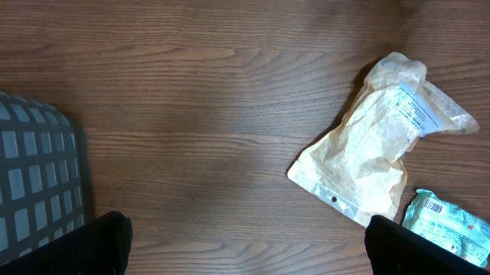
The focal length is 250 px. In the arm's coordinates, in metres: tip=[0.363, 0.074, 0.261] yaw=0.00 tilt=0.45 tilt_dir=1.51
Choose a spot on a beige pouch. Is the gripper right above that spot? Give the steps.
Beige pouch: pixel (347, 169)
Going straight down, the gripper lands at: (239, 159)
Error right in the image ≈ 0.144 m
Error up in the image ≈ -0.007 m
Image right, in the arm's axes = (cos(yaw), sin(yaw)) = (cos(0.00), sin(0.00)) = (1.000, 0.000)
Image up, in the arm's axes = (-sin(yaw), cos(yaw)) = (0.000, 1.000)
Move = error right × image right + error up × image up = 0.144 × (1.000, 0.000) + (-0.007) × (0.000, 1.000) = (0.144, -0.007) m
New position = tip + move = (0.363, 0.074) + (0.144, -0.007) = (0.507, 0.067) m
Distance to move = √(0.144² + (-0.007)²) = 0.144 m
Lined up (within 0.02 m)? 0.144 ≥ 0.02, so no
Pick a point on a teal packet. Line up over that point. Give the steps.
Teal packet: pixel (438, 221)
Going straight down, the gripper lands at: (239, 159)
Error right in the image ≈ 0.282 m
Error up in the image ≈ -0.082 m
Image right, in the arm's axes = (cos(yaw), sin(yaw)) = (cos(0.00), sin(0.00)) = (1.000, 0.000)
Image up, in the arm's axes = (-sin(yaw), cos(yaw)) = (0.000, 1.000)
Move = error right × image right + error up × image up = 0.282 × (1.000, 0.000) + (-0.082) × (0.000, 1.000) = (0.282, -0.082) m
New position = tip + move = (0.363, 0.074) + (0.282, -0.082) = (0.645, -0.008) m
Distance to move = √(0.282² + (-0.082)²) = 0.294 m
Already lined up (within 0.02 m)? 0.294 ≥ 0.02, so no
